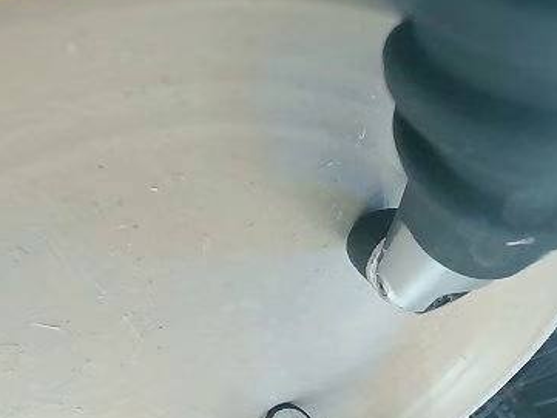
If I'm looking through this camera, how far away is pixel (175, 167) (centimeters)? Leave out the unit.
10.3
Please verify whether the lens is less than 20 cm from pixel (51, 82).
Yes
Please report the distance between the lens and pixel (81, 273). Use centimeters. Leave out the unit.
10.8
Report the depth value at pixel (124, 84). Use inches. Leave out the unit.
3.5
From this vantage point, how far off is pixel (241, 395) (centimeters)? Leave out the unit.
15.3
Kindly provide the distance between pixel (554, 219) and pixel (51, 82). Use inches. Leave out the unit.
3.2
